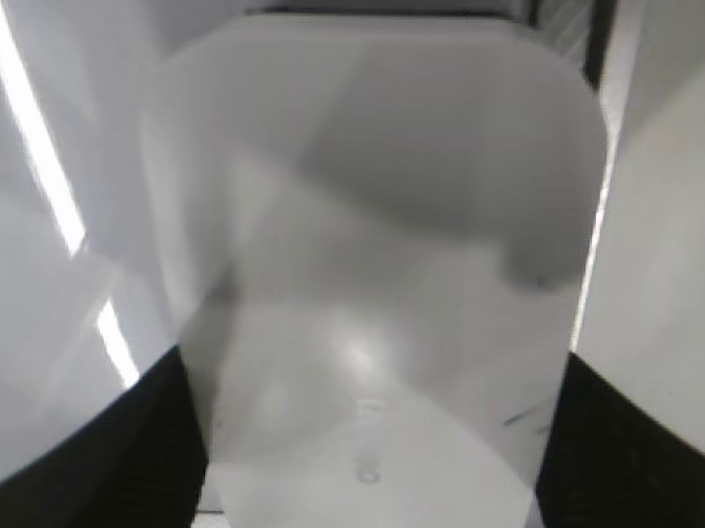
What's the as-the-crow-flies distance from the white eraser @ (x=371, y=289) to point (x=91, y=117) in centimeters? Number only.
7.4
the depth at the white eraser @ (x=371, y=289) in centimeters? Number only.
9.0
Estimate how far point (x=109, y=475) lies from point (x=436, y=318) in the physical scene. (Unit: centimeters) Number only.
4.6
